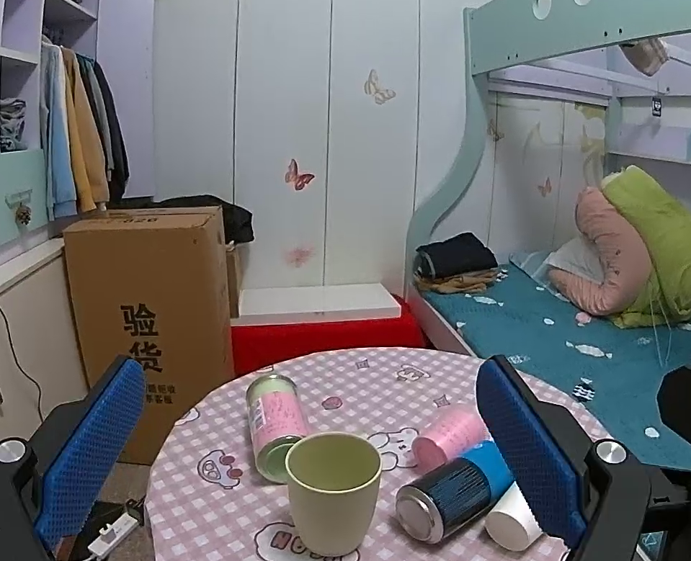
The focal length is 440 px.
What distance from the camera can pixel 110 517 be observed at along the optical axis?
1054 mm

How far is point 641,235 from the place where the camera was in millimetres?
1407

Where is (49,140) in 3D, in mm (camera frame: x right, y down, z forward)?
(-905, -414, 1085)

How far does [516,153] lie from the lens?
196.1 cm

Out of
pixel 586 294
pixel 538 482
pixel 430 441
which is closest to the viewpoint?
pixel 538 482

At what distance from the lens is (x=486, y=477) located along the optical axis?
377mm

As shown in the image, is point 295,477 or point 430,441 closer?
point 295,477

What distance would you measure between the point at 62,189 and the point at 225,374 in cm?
76.9

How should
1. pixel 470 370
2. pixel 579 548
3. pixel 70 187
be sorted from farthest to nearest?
pixel 70 187 > pixel 470 370 > pixel 579 548

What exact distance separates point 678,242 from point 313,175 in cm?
153.0

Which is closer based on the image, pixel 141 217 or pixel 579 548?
pixel 579 548

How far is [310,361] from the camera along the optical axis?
2.352ft

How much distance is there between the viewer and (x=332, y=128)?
179.6cm

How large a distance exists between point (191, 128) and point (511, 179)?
149.2 centimetres

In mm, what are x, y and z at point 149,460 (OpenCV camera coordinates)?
(-650, 631, 1317)

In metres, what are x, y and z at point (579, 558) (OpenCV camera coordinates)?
(0.037, 0.044, 0.052)

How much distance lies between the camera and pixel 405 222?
1984 mm

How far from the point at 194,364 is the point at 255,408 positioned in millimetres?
832

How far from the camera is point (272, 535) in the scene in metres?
0.372

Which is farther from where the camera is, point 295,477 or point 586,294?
point 586,294

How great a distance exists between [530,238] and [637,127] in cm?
84.4

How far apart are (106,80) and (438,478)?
1.761 m

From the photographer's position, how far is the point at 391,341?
1.716 m
